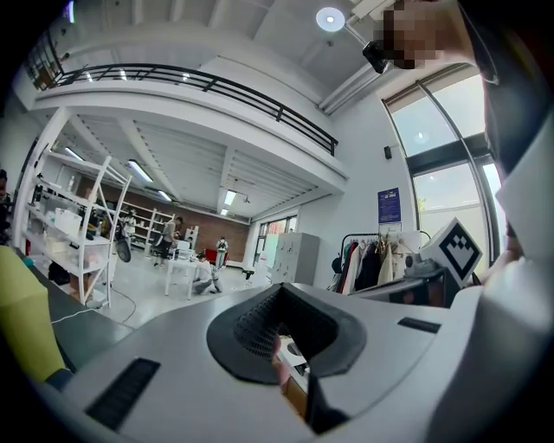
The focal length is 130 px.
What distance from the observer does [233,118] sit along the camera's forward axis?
1.377m

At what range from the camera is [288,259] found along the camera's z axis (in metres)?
2.345

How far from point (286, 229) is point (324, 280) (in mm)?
2250

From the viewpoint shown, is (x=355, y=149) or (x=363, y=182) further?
(x=355, y=149)

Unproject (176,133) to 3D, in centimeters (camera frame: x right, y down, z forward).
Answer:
(-173.1, -142.7, 163.3)

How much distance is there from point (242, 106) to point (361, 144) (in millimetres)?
2074

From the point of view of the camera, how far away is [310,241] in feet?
7.523

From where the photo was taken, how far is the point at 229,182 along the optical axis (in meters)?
3.237

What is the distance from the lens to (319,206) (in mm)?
2688

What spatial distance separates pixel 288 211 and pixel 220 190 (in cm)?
202.4

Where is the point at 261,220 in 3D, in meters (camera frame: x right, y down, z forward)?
(-0.736, 0.077, 5.506)

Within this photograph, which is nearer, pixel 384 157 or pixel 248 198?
pixel 384 157

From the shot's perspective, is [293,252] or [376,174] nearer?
[376,174]

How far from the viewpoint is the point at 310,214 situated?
290.8cm

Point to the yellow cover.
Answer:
(19, 322)

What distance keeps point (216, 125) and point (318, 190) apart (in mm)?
2169

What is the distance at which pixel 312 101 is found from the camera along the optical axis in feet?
8.799

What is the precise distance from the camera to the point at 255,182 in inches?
119.82
